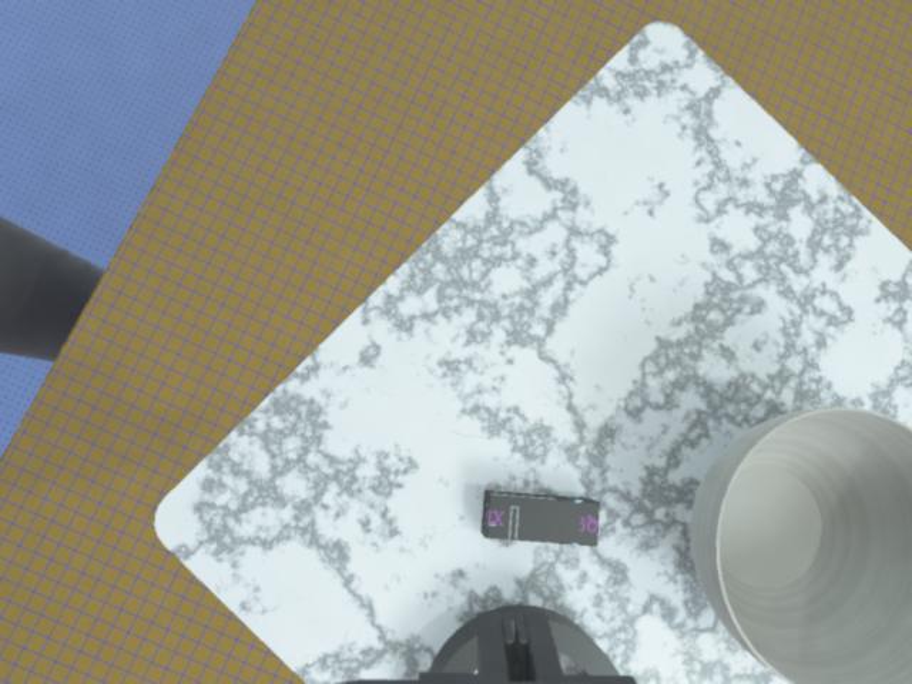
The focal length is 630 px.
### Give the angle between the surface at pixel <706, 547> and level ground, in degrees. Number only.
86

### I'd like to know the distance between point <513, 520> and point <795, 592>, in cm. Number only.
16.2

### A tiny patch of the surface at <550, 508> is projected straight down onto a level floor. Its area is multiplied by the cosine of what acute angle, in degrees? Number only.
1

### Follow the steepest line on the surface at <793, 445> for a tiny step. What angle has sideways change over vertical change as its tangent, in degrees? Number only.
39

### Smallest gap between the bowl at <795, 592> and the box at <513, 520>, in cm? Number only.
4.4

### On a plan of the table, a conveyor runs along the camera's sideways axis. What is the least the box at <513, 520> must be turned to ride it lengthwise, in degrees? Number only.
5

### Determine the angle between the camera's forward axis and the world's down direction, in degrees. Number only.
9

